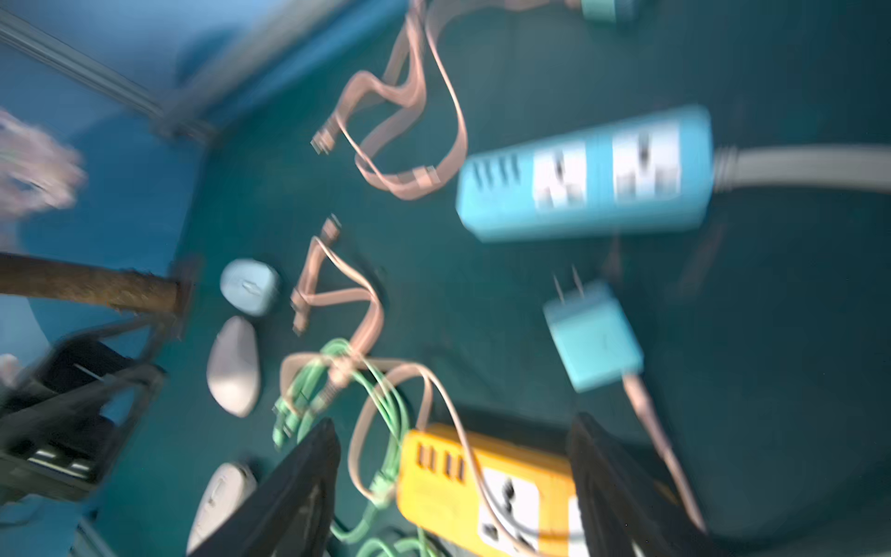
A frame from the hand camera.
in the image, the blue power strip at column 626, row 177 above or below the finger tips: Above.
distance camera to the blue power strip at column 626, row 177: 194 millimetres.
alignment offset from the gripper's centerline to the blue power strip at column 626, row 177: 110 millimetres to the right, then 44 millimetres up.
